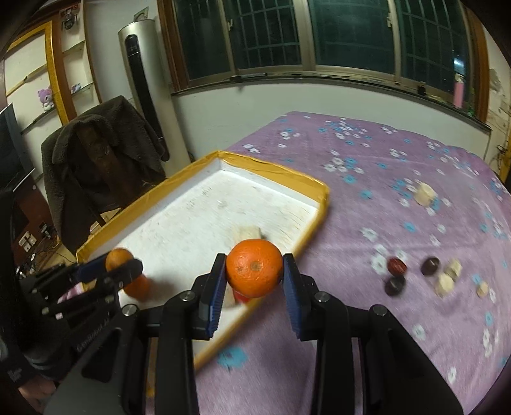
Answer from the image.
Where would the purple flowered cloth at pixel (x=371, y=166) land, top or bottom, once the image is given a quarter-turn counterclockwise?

top

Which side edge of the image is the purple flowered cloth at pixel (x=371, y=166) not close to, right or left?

left

